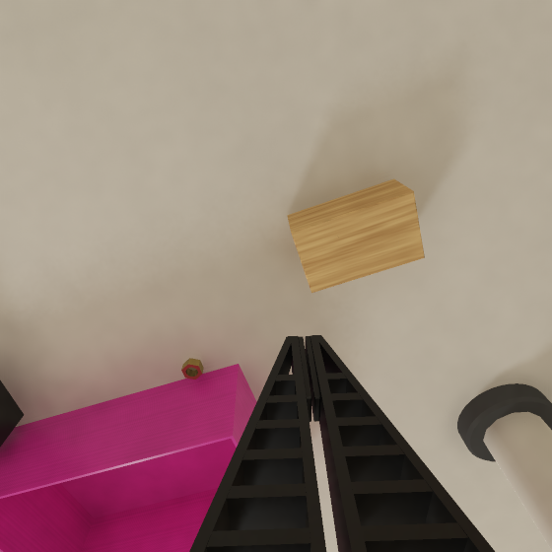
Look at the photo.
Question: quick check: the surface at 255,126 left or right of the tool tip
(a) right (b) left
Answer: b

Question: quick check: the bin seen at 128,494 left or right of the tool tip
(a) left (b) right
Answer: a

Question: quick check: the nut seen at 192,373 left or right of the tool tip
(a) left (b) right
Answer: a

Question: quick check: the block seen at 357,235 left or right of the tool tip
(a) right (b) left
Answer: a

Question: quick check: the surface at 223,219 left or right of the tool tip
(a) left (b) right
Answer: a

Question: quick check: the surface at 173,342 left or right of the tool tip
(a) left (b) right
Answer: a

